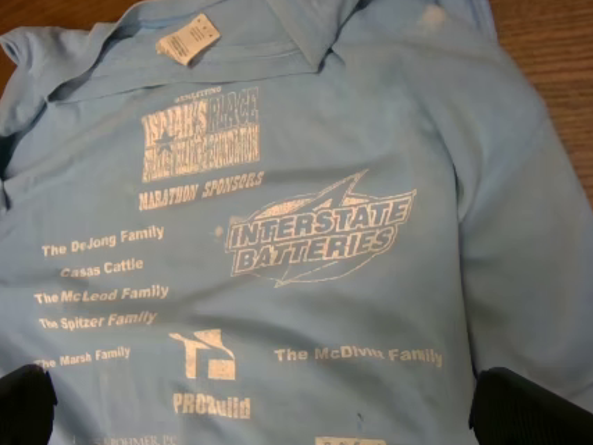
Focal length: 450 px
The estimated depth of the spot at (457, 224) from the camera is 24 cm.
The camera sees the spot at (134, 391) at a depth of 28 cm.
Of the two, the spot at (36, 230) and the spot at (465, 49), the farther is the spot at (36, 230).
Looking at the spot at (281, 341) and the spot at (11, 271), the camera sits closer to the spot at (281, 341).
The spot at (549, 302) sits 22 cm from the camera.
From the spot at (281, 341) to the spot at (36, 230) it is 22 cm.
The spot at (549, 302) and the spot at (134, 391) are 24 cm apart.
